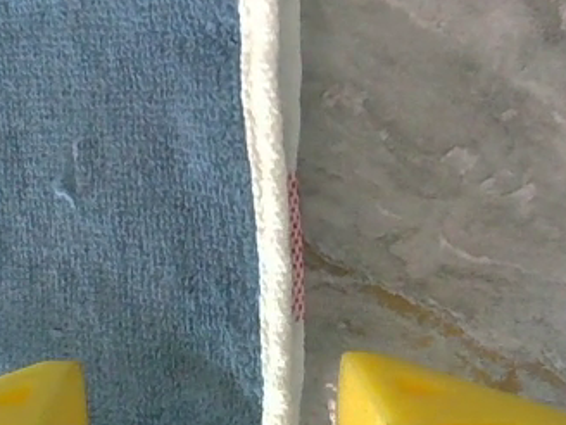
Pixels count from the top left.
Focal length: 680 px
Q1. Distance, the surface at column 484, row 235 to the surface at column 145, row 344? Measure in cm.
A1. 6.2

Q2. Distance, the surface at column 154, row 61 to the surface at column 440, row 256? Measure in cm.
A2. 6.1

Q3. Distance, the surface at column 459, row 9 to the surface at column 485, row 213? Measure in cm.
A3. 3.5

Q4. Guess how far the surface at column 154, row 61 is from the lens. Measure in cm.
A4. 11.1

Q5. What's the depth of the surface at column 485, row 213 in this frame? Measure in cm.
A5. 12.1

